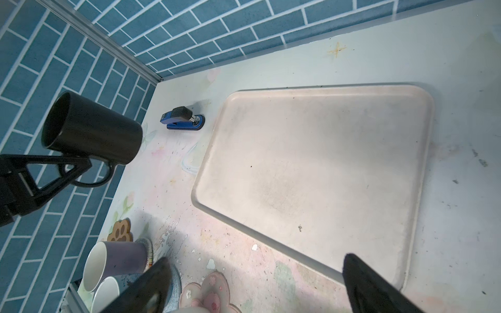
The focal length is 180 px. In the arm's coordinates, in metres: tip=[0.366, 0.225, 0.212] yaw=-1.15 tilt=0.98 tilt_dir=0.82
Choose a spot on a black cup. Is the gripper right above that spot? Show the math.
Black cup: at (84, 129)
Going straight down, the gripper lands at: (321, 252)
Gap right in the image ≈ -0.207 m
Gap up in the image ≈ 0.127 m
Image right, in the arm's axes = (cos(yaw), sin(yaw)) = (cos(-1.15), sin(-1.15)) = (0.408, -0.913)
Image up, in the arm's axes = (-sin(yaw), cos(yaw)) = (0.913, 0.408)
Move = gap right * image right + gap up * image up = -0.207 * (0.408, -0.913) + 0.127 * (0.913, 0.408) = (0.031, 0.241) m
New position = tip + move = (0.366, 0.225) + (0.031, 0.241) = (0.397, 0.466) m
Distance to move = sqrt(0.031^2 + 0.241^2) = 0.243 m
Lined up (within 0.02 m)? 0.243 >= 0.02, so no
